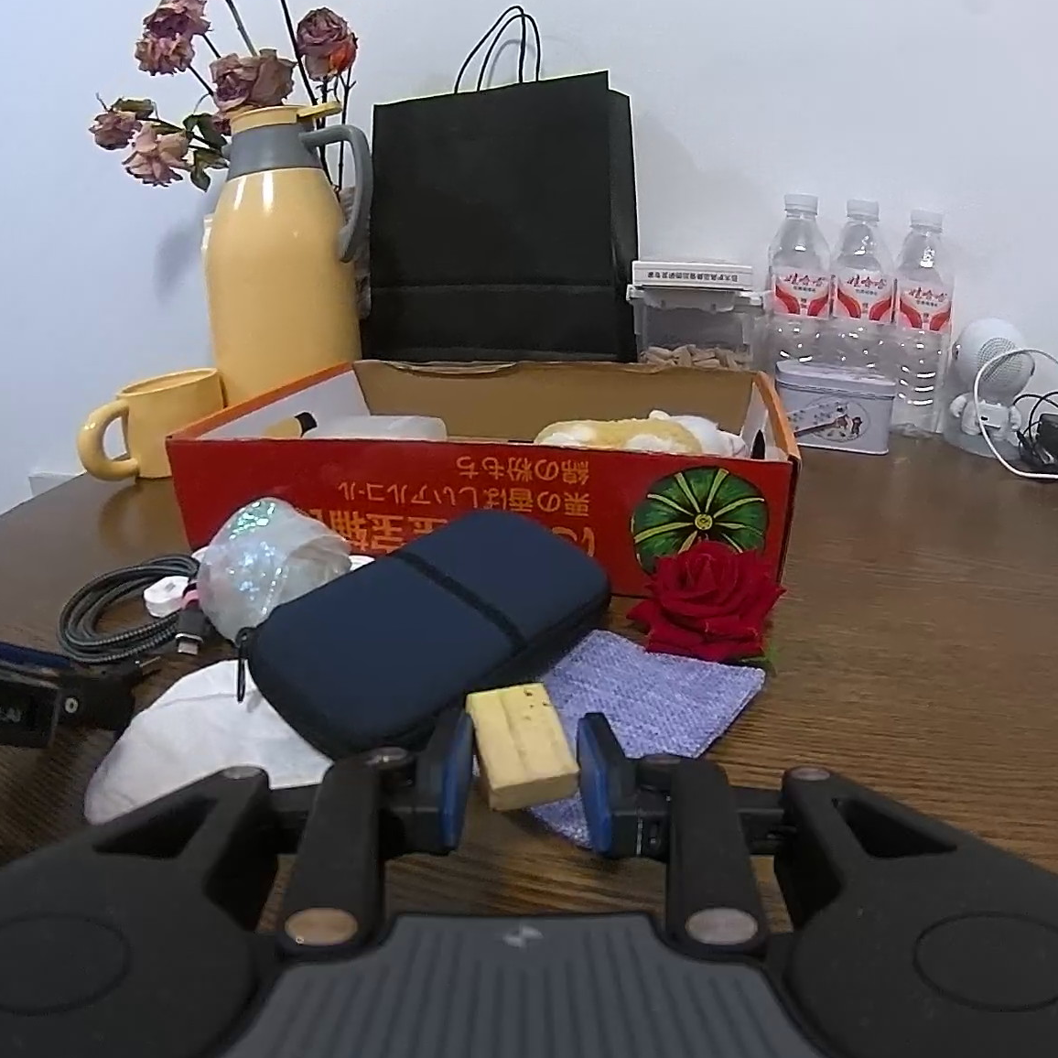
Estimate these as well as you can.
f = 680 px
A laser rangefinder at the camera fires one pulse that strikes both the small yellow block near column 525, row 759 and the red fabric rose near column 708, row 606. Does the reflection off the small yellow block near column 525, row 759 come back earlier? Yes.
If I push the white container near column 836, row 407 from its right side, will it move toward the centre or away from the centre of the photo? Toward the centre.
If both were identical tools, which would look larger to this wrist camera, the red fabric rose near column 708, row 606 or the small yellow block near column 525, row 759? The small yellow block.
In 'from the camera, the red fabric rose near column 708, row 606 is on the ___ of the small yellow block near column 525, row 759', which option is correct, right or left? Right.
